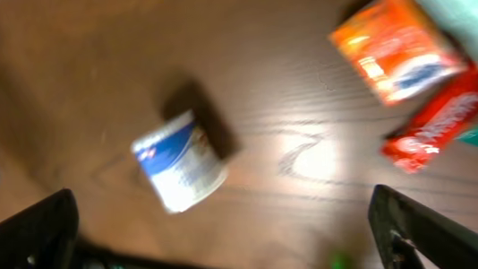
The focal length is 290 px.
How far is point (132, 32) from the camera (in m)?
0.341
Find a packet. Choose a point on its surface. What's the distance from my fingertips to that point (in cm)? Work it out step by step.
Where the fingertips would meet: at (217, 213), depth: about 9.5 cm
Packet: at (398, 52), depth: about 20.5 cm
Forward = object depth - fingertip depth = 20.5 - 9.5 = 11.0 cm
Right of the fingertips: about 12.9 cm
Down from the fingertips: about -7.3 cm
Straight-line distance = sqrt(forward^2 + right^2 + down^2) = sqrt(11.0^2 + 12.9^2 + (-7.3)^2) = 18.5 cm
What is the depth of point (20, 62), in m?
0.459
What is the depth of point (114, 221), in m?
0.502
